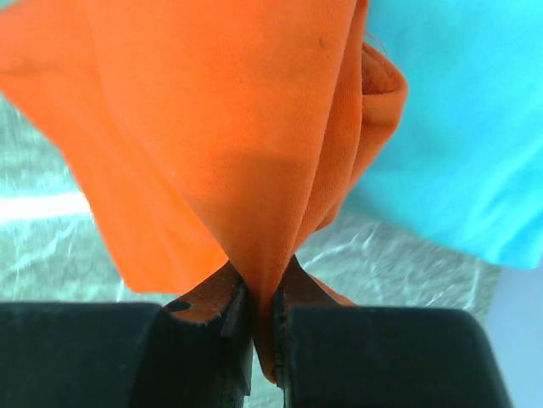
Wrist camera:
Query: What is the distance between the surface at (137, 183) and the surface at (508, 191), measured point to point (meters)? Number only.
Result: 0.235
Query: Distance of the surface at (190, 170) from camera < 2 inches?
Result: No.
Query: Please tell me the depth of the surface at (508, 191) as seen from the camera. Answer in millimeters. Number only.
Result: 225
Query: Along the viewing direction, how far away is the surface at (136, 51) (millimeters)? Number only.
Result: 118
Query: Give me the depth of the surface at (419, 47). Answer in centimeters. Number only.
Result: 17.9
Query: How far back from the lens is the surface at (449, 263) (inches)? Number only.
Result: 14.7
